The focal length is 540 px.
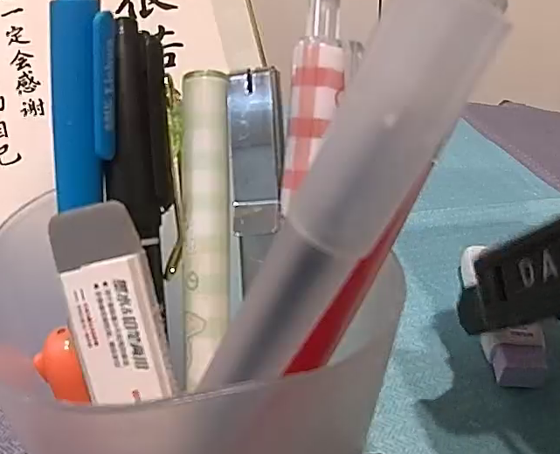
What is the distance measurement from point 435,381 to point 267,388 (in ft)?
0.46

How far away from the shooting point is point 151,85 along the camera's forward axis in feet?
0.33

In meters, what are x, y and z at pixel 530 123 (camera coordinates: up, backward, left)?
(0.102, -0.448, -0.229)

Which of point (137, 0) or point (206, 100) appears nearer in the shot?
point (206, 100)

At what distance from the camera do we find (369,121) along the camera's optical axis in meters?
0.05

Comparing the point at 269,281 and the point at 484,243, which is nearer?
the point at 269,281

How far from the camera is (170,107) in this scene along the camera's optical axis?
10.8 cm

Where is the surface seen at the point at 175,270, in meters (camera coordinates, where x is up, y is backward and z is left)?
(-0.008, -0.102, 0.020)

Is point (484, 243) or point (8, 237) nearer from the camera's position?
point (8, 237)

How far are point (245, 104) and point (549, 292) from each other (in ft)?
0.24

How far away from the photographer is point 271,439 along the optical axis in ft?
0.23

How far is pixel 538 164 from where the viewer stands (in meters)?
0.37

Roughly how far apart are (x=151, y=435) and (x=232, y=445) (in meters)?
0.01

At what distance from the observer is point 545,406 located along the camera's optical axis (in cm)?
17.7

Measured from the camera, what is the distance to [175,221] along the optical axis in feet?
0.34

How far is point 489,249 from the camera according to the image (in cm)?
12.3

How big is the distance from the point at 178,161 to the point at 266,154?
0.69 inches

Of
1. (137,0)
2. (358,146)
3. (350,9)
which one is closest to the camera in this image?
(358,146)

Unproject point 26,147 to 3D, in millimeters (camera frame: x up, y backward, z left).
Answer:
(43, -238, 120)

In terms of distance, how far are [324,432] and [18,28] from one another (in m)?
0.24

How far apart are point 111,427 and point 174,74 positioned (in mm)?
234

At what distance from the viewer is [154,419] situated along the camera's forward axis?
6.3 centimetres

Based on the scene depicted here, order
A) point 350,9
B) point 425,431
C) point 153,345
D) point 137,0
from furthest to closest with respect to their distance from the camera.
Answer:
point 350,9 → point 137,0 → point 425,431 → point 153,345
